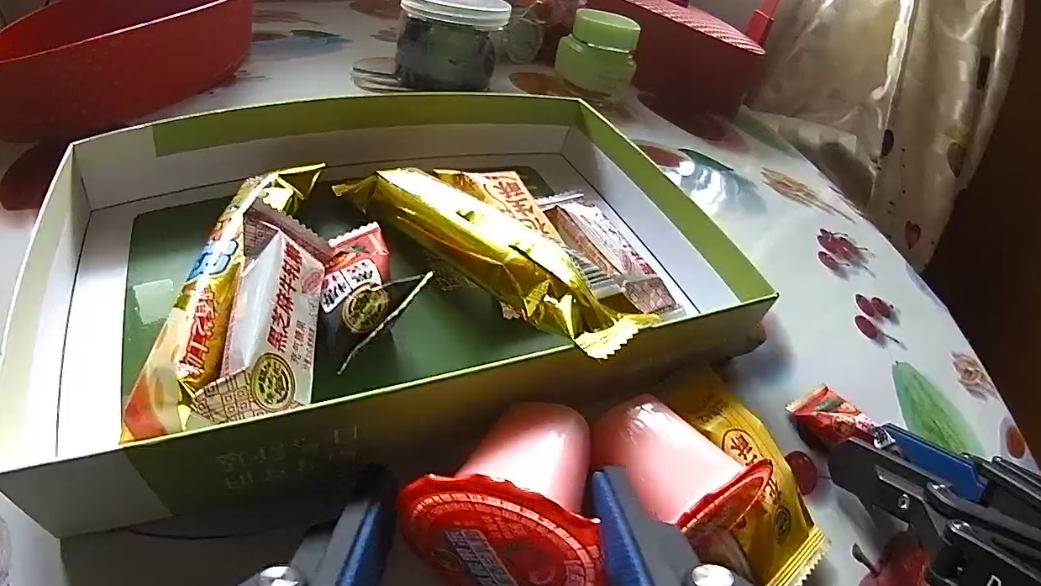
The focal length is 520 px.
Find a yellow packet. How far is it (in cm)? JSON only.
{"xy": [779, 536], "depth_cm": 13.2}
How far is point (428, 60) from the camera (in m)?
0.285
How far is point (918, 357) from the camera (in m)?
0.241
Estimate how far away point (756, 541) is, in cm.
12.9
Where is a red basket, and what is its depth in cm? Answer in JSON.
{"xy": [112, 54], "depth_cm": 18.4}
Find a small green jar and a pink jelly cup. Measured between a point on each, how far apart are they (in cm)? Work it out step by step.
Small green jar: pixel (597, 65), depth ≈ 32.8 cm
Pink jelly cup: pixel (503, 528), depth ≈ 9.7 cm
Offset in the image plane ≈ 25.1 cm
Depth offset = 32.8 - 9.7 = 23.1 cm
Straight-line distance = sqrt(offset in the image plane^2 + depth offset^2) = sqrt(25.1^2 + 23.1^2) = 34.1 cm
